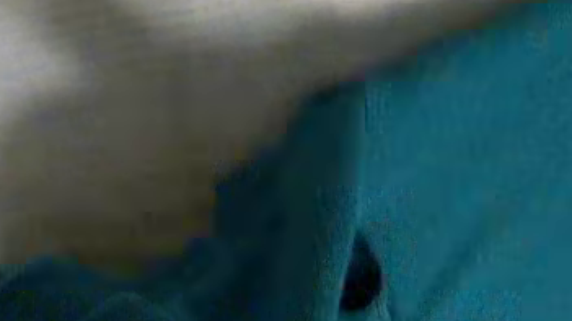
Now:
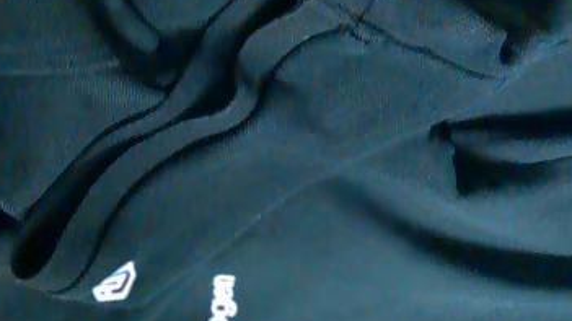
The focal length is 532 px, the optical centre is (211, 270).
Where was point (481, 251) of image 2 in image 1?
out of view
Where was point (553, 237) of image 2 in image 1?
out of view
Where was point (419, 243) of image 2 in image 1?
out of view
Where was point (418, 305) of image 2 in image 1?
out of view
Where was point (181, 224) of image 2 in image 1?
out of view
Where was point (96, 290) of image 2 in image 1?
out of view
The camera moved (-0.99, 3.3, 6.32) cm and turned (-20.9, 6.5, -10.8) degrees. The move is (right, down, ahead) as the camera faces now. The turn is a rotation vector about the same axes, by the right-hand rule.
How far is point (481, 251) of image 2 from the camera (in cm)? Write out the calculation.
Match in image 1: out of view, so can't triangulate
Estimated depth ≈ 23.4 cm
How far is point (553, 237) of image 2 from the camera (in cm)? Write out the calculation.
Match in image 1: out of view, so can't triangulate
Estimated depth ≈ 23.4 cm
